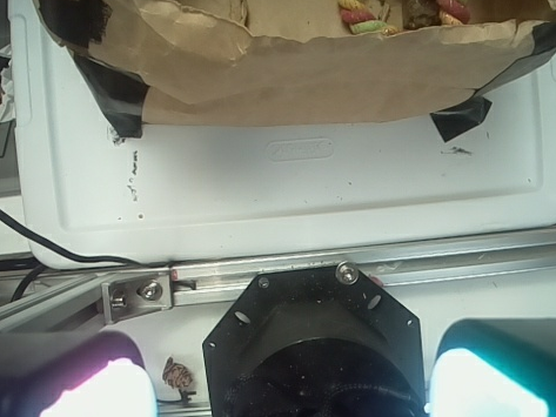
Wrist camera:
### For this image, is the point at (308, 193) less than 10 cm away from the camera?
No

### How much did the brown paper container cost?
Can't tell from the photo.

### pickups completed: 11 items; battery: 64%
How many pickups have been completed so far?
11 items have been picked up so far.

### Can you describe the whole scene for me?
A crumpled brown paper container held with black tape sits on a white plastic lid-like surface, with colorful twisted pieces inside it. Below runs a silver metal rail with a corner bracket and bolts, and a black cable lies at the left. In the foreground is a black angular mount, flanked by two dark parts with bright pink-white and cyan-white glows.

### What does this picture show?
It shows a close view of a white plastic surface with an open brown paper container taped to it, above a metal rail and a black mount with glowing lights on either side.

